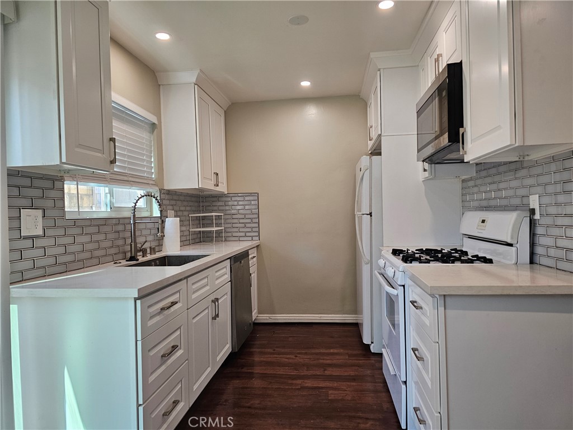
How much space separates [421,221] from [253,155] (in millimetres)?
2022

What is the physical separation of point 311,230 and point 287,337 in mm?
1168

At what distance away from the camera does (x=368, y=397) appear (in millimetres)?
2230

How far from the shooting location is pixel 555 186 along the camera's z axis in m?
1.53

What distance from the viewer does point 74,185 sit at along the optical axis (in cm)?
203

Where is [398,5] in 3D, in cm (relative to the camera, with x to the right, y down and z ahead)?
(69, -129, 208)

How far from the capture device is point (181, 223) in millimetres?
3379

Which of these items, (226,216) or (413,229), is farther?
(226,216)

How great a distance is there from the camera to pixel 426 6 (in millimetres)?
2096

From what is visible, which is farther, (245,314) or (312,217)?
(312,217)

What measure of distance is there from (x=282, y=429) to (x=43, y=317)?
54.5 inches

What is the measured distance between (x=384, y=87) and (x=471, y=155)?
135 centimetres

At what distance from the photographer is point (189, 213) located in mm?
3611

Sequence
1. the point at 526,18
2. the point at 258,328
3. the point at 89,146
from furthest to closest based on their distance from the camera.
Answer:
the point at 258,328 > the point at 89,146 > the point at 526,18

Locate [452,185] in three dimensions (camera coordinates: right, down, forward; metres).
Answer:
(1.32, -0.23, 2.67)

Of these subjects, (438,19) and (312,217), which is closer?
(438,19)

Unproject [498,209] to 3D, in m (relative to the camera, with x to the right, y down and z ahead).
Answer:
(1.28, -0.03, 2.03)

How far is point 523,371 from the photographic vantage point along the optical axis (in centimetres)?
127

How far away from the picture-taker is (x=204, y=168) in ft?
10.4

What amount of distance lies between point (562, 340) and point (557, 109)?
866 mm

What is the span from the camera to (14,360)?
4.89ft

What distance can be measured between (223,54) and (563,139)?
231 cm

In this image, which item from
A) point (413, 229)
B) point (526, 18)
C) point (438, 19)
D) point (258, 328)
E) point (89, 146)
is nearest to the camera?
point (526, 18)
